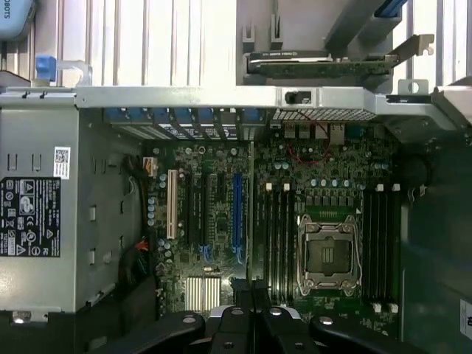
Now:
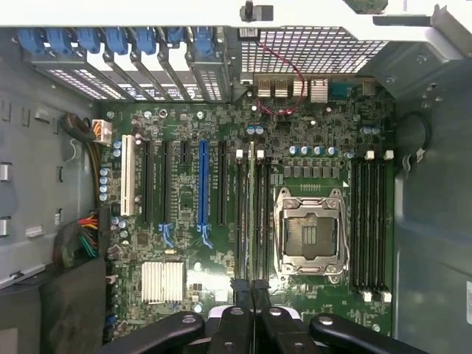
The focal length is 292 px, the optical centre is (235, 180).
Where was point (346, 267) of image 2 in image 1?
[359, 282]
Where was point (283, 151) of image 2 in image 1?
[305, 183]
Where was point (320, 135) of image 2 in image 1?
[336, 169]
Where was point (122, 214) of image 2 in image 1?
[168, 237]
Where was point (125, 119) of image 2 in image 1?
[168, 154]
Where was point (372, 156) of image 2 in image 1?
[381, 189]
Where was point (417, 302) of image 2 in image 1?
[419, 313]
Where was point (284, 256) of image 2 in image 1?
[306, 273]
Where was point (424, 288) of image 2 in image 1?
[426, 302]
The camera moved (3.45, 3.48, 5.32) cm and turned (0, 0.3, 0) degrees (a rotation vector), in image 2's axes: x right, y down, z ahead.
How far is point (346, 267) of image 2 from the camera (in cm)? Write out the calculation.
Same point in image 1: (359, 282)
Lens distortion: small
Corrected for the turn = (359, 282) rotated by (0, -0.3, 0) degrees = (357, 282)
Disparity in y = 282 - 267 = 15 px
Pixels from centre = 282 - 180 = 102 px
Depth = (focal length · move down - pixels from centre · move ahead) / disparity = (292 · 3.48 - 102 · 5.32) / 15 = (1016.16 - 542.64) / 15 = 473.52 / 15 = 31.6 cm
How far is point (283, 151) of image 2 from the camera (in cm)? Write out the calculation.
Same point in image 1: (305, 183)
Lens distortion: small
Corrected for the turn = (305, 183) rotated by (0, -0.3, 0) degrees = (303, 183)
Disparity in y = 183 - 151 = 32 px
Pixels from centre = 183 - 180 = 3 px
Depth = (focal length · move down - pixels from centre · move ahead) / disparity = (292 · 3.48 - 3 · 5.32) / 32 = (1016.16 - 15.96) / 32 = 1000.2 / 32 = 31.3 cm
